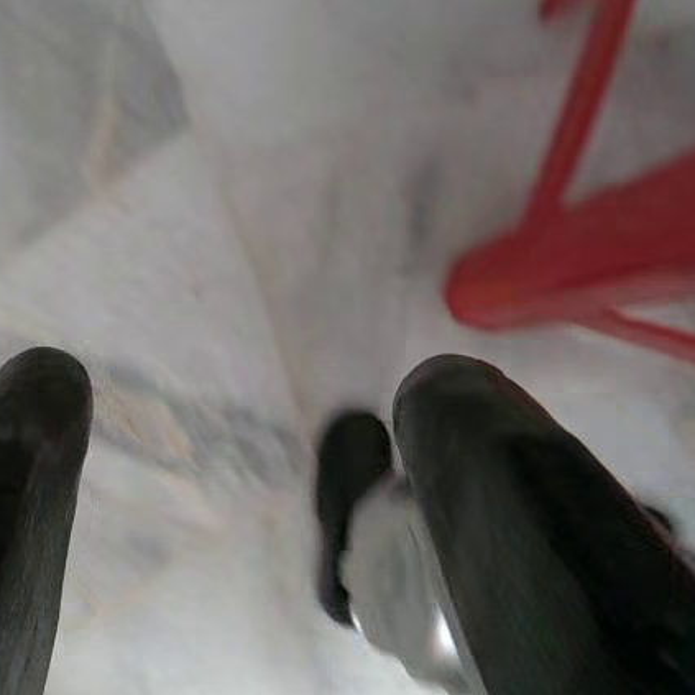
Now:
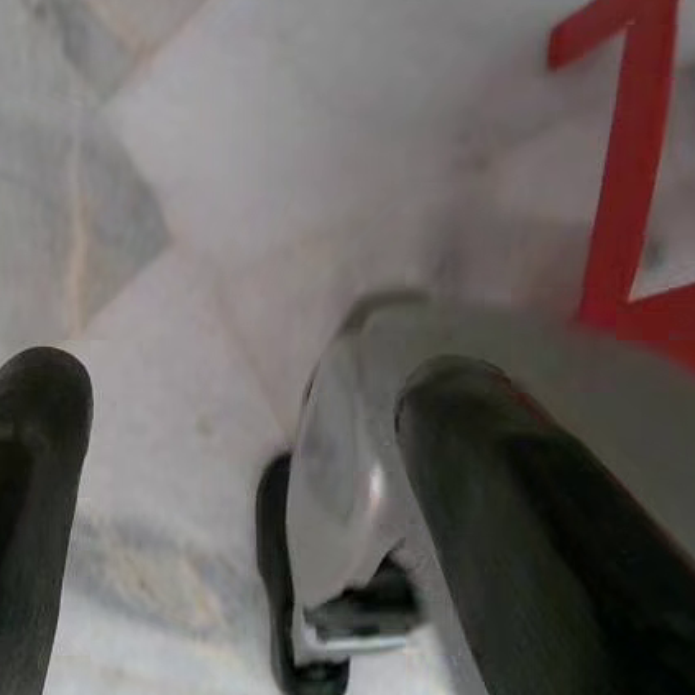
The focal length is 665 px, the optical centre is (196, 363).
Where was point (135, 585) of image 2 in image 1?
[118, 418]
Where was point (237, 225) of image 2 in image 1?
[248, 119]
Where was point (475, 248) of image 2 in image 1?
[450, 169]
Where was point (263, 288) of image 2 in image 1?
[263, 177]
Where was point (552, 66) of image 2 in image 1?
[543, 17]
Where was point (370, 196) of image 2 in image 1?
[367, 110]
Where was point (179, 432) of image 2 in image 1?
[174, 293]
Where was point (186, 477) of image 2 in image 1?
[174, 331]
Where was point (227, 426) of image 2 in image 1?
[215, 292]
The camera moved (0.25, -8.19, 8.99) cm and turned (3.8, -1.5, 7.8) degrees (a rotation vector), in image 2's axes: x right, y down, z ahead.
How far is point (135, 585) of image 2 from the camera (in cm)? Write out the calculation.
Same point in image 1: (118, 418)
Lens distortion: small
Without the rotation = (118, 418) rotated by (-3.8, 1.5, -7.8) degrees = (146, 471)
Parallax in y = 471 - 585 = -114 px
Pixels from centre = 471 - 363 = 108 px
Depth = (focal length × move down - pixels from centre × move ahead) / parallax = (665 × (-8.19) - 108 × 8.99) / (-114) = (-5446.35 - 970.92) / (-114) = -6417.27 / (-114) = 56.3 cm
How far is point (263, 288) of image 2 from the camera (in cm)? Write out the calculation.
Same point in image 1: (263, 177)
Lens distortion: small
Without the rotation = (263, 177) rotated by (-3.8, 1.5, -7.8) degrees = (257, 215)
Parallax in y = 215 - 288 = -73 px
Pixels from centre = 215 - 363 = -148 px
Depth = (focal length × move down - pixels from centre × move ahead) / parallax = (665 × (-8.19) - (-148) × 8.99) / (-73) = (-5446.35 - (-1330.52)) / (-73) = -4115.83 / (-73) = 56.4 cm
